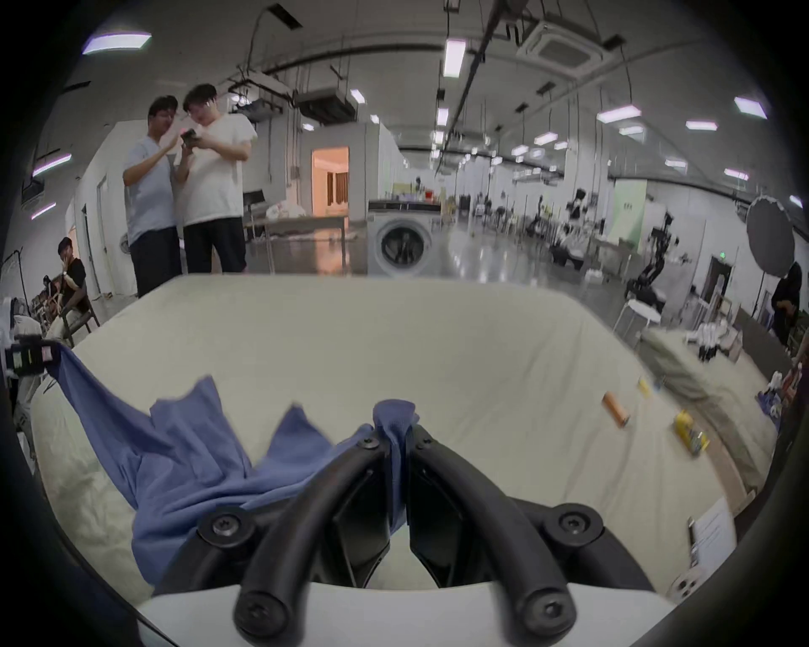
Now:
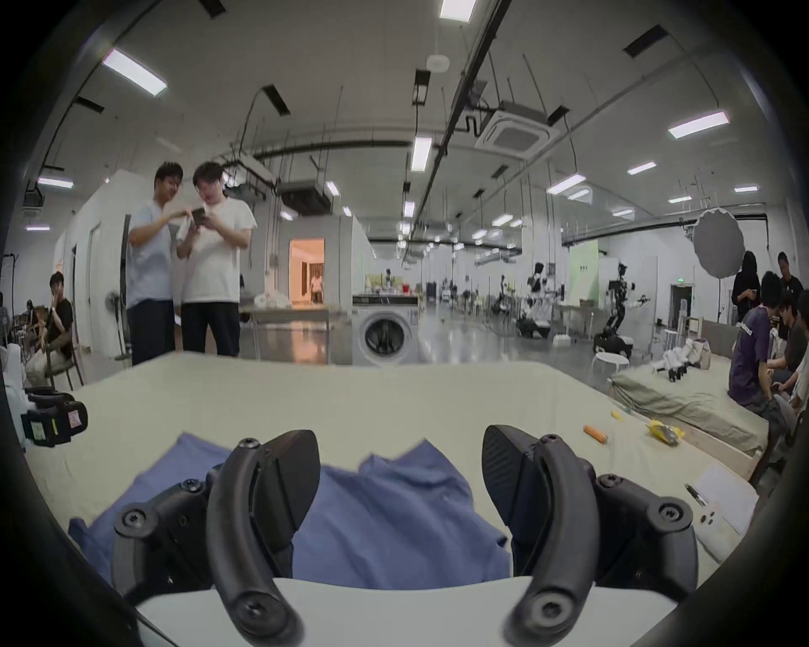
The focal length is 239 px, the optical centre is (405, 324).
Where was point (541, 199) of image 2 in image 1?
[589, 125]
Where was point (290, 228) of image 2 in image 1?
[311, 138]
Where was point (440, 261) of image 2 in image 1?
[476, 174]
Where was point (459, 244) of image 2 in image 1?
[497, 158]
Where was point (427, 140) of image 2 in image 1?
[461, 44]
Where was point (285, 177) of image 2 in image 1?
[302, 88]
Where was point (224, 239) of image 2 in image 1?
[221, 156]
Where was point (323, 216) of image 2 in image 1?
[347, 124]
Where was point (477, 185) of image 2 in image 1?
[519, 100]
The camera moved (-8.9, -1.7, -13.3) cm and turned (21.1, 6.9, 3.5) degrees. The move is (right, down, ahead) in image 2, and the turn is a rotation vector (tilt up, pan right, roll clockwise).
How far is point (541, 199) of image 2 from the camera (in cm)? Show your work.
In image 1: (589, 125)
Lens distortion: too large to triangulate
Depth by eye ≈ 580.0 cm
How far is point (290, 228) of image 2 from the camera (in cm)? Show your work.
In image 1: (311, 138)
Lens distortion: too large to triangulate
Depth by eye ≈ 626.2 cm
